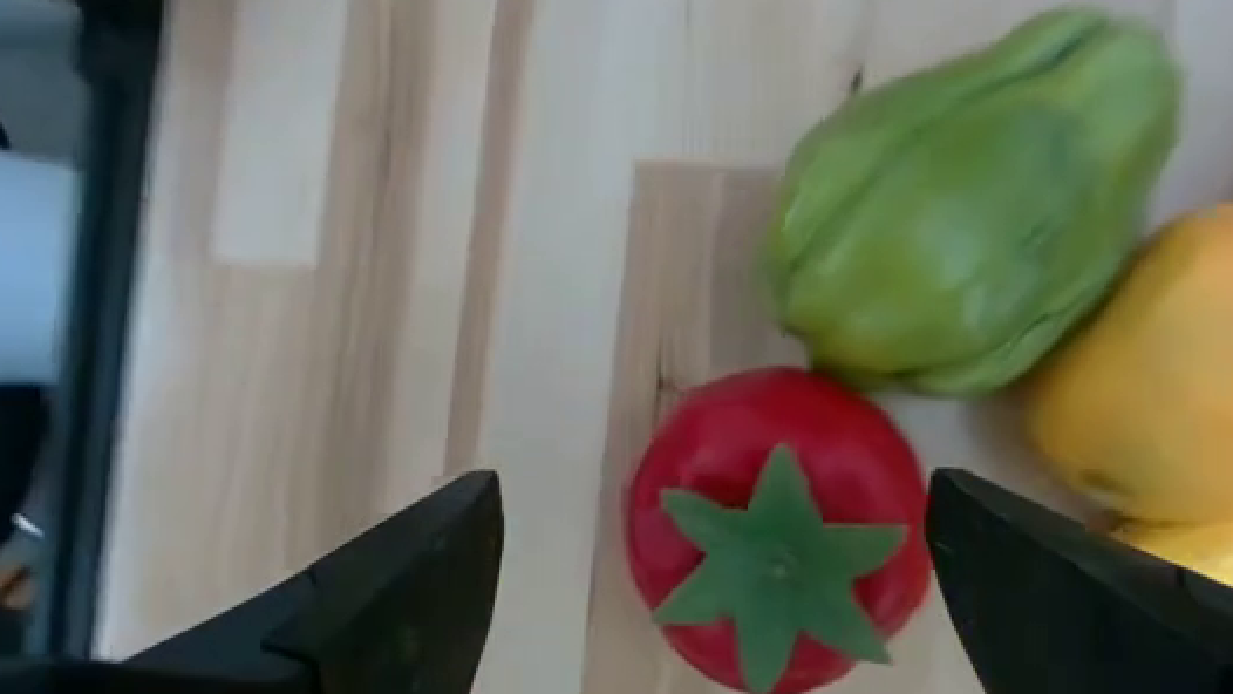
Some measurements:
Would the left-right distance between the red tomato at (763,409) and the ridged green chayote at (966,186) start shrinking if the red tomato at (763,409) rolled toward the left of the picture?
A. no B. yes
A
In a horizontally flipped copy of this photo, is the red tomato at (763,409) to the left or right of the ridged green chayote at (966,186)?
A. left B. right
B
